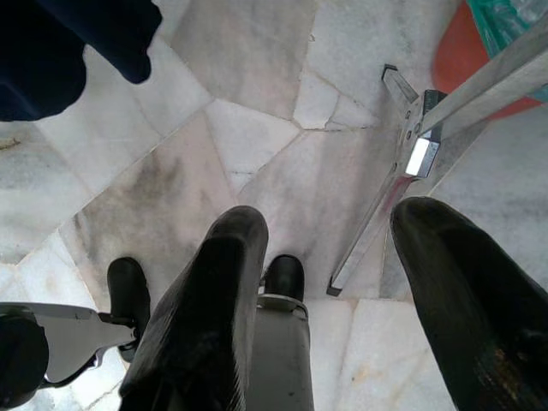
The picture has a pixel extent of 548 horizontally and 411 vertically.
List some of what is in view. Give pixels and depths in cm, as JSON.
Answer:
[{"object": "marble floor", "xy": [171, 189], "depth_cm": 62.7}]

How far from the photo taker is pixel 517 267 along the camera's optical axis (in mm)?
65

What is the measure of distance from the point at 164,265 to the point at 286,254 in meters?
0.224

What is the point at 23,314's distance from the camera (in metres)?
0.329

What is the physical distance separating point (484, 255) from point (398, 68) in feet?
2.016

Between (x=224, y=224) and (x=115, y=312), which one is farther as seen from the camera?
(x=115, y=312)

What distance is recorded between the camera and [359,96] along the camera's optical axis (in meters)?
0.609

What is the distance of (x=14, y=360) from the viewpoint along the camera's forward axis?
31.2 centimetres

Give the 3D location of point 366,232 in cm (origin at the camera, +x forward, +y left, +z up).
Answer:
(47.4, -12.6, -4.4)

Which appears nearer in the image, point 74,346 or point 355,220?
point 74,346

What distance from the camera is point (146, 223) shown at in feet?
2.067

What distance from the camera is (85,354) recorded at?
0.436 meters

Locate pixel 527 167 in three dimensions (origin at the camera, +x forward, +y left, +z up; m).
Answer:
(0.599, -0.443, 0.058)

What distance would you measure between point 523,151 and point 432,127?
44.7 cm

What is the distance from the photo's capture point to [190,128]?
0.625 m

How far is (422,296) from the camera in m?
0.083

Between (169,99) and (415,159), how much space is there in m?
0.478

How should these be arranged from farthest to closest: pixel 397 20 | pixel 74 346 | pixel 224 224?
1. pixel 397 20
2. pixel 74 346
3. pixel 224 224
